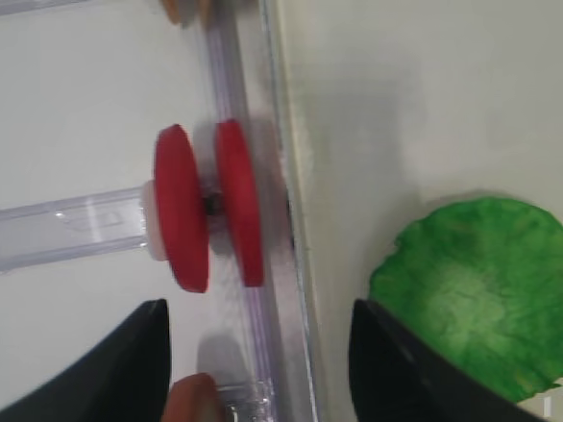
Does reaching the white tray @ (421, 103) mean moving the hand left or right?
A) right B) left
A

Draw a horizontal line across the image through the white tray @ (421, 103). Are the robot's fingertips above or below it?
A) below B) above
A

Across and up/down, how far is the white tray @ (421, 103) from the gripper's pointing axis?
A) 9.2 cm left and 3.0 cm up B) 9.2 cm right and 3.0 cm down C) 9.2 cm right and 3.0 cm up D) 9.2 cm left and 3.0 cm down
C

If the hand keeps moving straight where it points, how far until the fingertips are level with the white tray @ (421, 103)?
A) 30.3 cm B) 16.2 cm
B

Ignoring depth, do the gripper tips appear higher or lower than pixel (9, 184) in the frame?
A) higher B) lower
B

